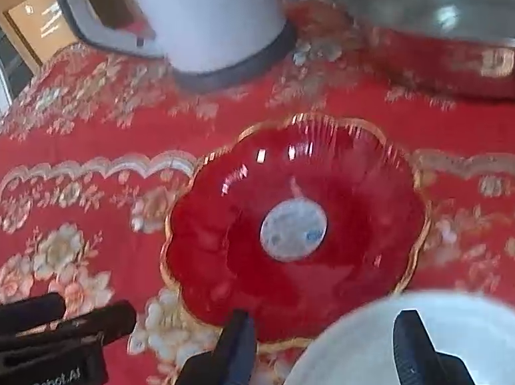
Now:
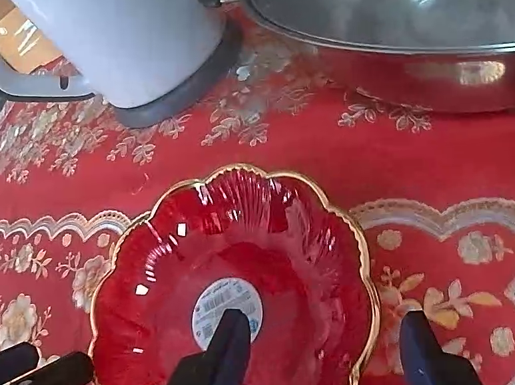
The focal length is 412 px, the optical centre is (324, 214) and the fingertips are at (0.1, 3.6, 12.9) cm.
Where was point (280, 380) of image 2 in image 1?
[340, 274]
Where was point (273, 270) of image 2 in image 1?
[336, 194]
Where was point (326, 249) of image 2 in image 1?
[383, 178]
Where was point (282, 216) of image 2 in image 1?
[347, 153]
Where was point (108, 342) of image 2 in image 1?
[180, 247]
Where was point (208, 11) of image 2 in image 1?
[278, 3]
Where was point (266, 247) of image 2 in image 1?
[332, 176]
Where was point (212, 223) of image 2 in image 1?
[287, 154]
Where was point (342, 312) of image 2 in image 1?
[395, 222]
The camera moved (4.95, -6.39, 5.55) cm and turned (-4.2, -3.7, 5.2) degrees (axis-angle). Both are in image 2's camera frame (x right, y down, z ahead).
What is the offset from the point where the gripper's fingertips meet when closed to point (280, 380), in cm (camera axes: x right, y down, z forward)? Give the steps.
Match in image 1: (340, 274)
Lens distortion: too large to triangulate
Depth: about 18.5 cm
Right of the camera: about -2.1 cm
Down from the camera: about 8.0 cm
From the fingertips = (right, down, depth) - fingertips = (-2.1, 8.0, 18.5) - (0.1, 3.6, 12.9) = (-2.2, 4.4, 5.6) cm
Would the fingertips close on that exact spot? no
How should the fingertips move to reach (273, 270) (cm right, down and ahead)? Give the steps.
Match in image 1: (336, 194)
Lens distortion: small
Without the rotation = (336, 194) rotated by (4.2, 3.7, -5.2) degrees = (360, 161)
Shift in y = 161 - 270 = -109 px
Pixels from centre = 161 - 214 = -53 px
Depth = (focal length * move down - pixels from centre * move ahead) / shift = (412 * (-6.39) - (-53) * 5.55) / (-109) = (-2632.68 - (-294.15)) / (-109) = -2338.53 / (-109) = 21.5 cm
Right of the camera = (x - centre x) * depth / focal length = (273 - 324) * 21.5 / 412 = -2.7 cm
Down from the camera = (y - centre y) * depth / focal length = (270 - 214) * 21.5 / 412 = 2.9 cm
From the fingertips = (right, down, depth) - fingertips = (-2.7, 2.9, 21.5) - (0.1, 3.6, 12.9) = (-2.8, -0.7, 8.6) cm
Would the fingertips close on that exact spot? no
